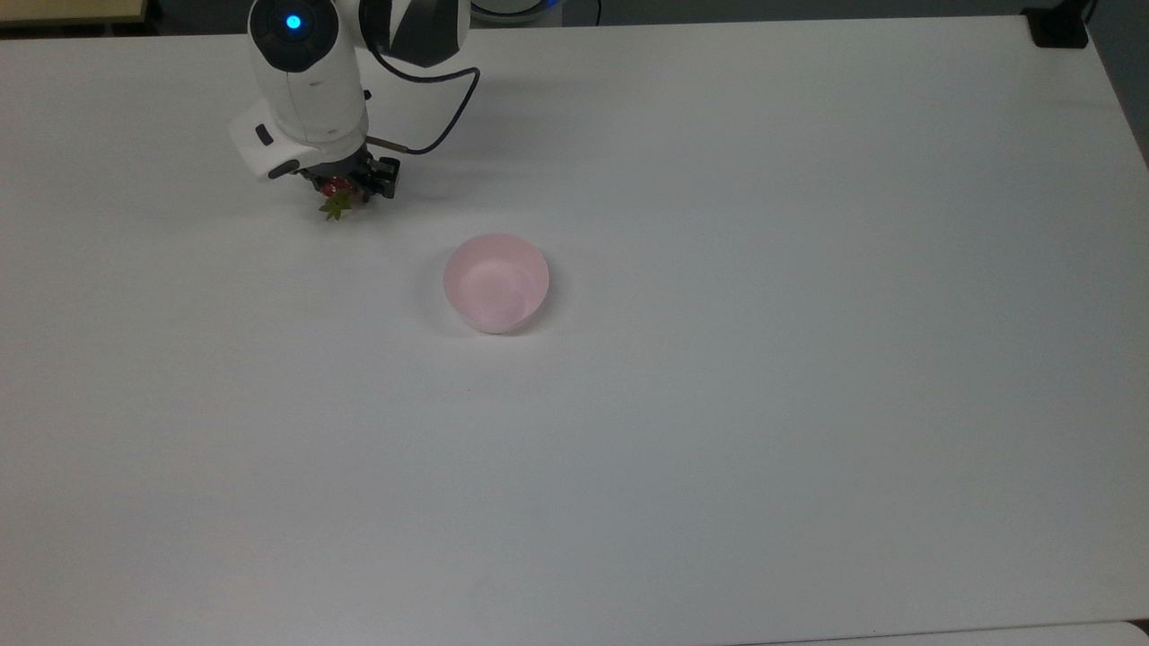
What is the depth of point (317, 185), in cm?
95.3
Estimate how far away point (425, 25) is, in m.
0.703
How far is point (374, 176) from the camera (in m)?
0.935
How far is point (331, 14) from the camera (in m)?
0.642
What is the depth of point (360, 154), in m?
0.840
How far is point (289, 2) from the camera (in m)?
0.635
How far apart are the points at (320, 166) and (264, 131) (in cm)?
7.3
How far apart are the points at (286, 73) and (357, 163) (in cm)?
20.9
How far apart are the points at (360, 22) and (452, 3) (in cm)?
8.3
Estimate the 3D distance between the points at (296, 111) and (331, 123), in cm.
4.2
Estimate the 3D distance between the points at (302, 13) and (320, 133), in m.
0.126
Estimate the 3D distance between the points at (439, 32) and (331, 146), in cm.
15.3
